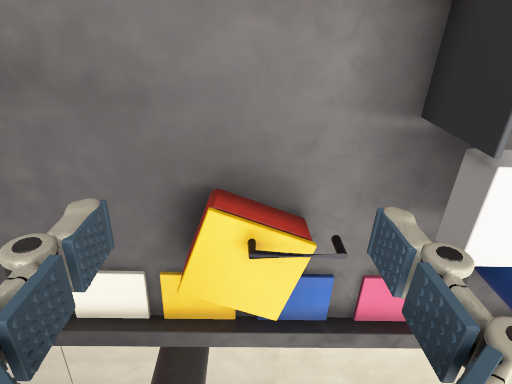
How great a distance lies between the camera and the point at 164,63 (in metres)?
0.328

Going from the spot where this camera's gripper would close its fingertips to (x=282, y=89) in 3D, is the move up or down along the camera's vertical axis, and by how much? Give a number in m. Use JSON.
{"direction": "up", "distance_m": 0.118}

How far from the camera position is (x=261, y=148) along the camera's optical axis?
1.215ft

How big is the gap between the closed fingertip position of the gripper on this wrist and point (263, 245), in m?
0.215

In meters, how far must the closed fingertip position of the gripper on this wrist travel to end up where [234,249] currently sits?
0.217

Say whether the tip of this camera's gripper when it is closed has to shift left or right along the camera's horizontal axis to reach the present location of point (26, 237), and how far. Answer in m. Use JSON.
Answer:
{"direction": "left", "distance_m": 0.067}

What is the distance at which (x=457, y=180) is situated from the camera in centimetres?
31.7

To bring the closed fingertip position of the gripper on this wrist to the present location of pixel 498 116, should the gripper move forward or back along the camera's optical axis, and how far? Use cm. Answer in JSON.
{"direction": "forward", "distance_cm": 11.0}

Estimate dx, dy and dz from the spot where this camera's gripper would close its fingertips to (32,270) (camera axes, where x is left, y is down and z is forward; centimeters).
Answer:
(5.7, 0.8, -4.6)

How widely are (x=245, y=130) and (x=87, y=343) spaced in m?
0.362

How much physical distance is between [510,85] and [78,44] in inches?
14.22

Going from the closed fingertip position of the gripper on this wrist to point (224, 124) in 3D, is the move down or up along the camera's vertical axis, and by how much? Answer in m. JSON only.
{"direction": "up", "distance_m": 0.085}

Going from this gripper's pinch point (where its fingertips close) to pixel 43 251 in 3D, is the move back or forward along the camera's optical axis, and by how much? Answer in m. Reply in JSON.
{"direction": "back", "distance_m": 0.039}

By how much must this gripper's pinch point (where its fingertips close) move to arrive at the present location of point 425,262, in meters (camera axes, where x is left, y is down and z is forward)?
(-0.058, 0.008, -0.034)

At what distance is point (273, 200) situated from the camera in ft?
1.314

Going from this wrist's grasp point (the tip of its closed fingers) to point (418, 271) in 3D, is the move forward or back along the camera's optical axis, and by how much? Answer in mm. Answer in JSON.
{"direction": "back", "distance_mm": 34}

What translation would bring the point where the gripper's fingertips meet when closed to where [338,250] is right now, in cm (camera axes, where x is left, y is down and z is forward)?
(-8.8, 4.5, 19.9)

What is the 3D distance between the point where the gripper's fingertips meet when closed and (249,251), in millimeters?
195

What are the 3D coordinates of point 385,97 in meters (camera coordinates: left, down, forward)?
(-0.134, -0.097, 0.349)

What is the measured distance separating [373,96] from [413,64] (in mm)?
47
